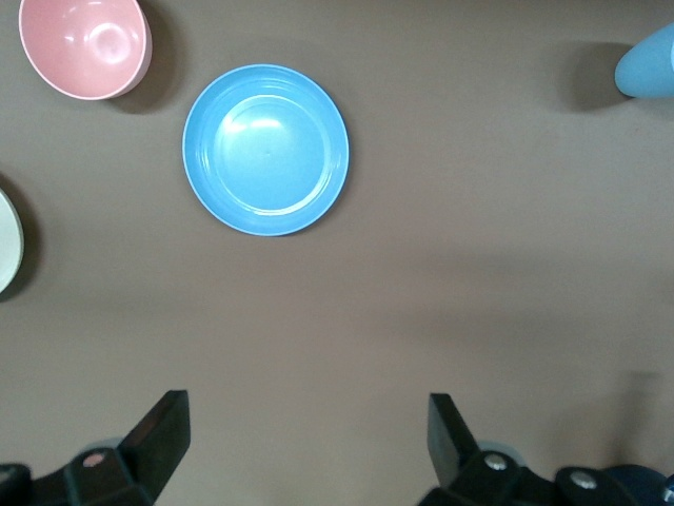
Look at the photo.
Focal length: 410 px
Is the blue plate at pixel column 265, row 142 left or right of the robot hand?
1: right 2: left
2

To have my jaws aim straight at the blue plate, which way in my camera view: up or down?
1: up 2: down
1

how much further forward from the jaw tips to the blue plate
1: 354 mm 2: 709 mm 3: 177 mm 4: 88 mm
1

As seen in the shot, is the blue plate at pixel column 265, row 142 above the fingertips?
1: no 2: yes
2

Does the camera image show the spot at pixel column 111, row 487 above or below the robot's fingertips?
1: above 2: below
2

